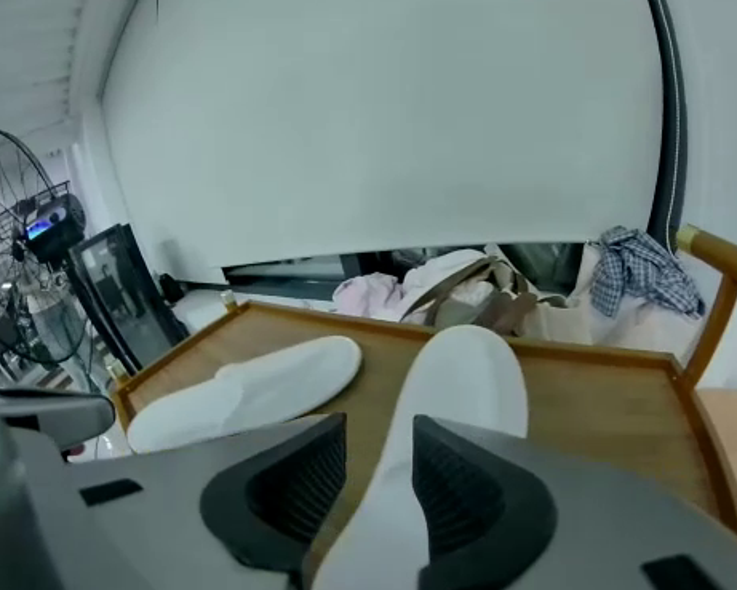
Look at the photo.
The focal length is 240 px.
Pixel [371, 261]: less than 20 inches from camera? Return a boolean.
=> false
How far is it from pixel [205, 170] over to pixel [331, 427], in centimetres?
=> around 116.0 centimetres
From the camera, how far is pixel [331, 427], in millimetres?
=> around 85 millimetres
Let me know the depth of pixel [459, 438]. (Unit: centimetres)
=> around 7.3 centimetres
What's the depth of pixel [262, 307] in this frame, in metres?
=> around 0.425 metres
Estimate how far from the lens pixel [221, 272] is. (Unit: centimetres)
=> around 125.0 centimetres
